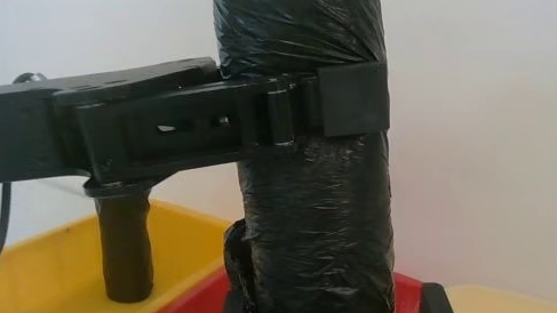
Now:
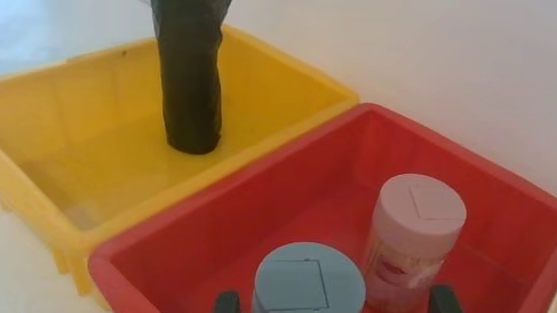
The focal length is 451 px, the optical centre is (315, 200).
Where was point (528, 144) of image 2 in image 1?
[393, 247]
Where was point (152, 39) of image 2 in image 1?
[90, 217]
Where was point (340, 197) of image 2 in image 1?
out of view
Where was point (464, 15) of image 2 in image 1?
hidden
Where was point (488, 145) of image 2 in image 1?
hidden
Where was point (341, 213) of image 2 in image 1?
out of view
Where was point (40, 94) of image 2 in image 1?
out of view
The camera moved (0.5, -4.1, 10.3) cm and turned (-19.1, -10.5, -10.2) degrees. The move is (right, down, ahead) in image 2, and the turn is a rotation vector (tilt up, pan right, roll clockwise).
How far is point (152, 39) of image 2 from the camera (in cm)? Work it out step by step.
Match in image 1: (90, 217)
Lens distortion: small
With the camera's turn undone = (90, 217) rotated by (19.1, 10.5, 10.2) degrees = (190, 34)
Disparity in x = 190 - 152 = 38 px
Pixels from centre = 190 - 315 = -125 px
Depth = (focal length * move right - pixels from centre * move ahead) / disparity = (451 * 0.5 - (-125) * 10.3) / 38 = (225.5 - (-1287.5)) / 38 = 1513 / 38 = 39.8 cm
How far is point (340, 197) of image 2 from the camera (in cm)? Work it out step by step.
Match in image 1: out of view, so can't triangulate
Depth by eye ≈ 38.1 cm
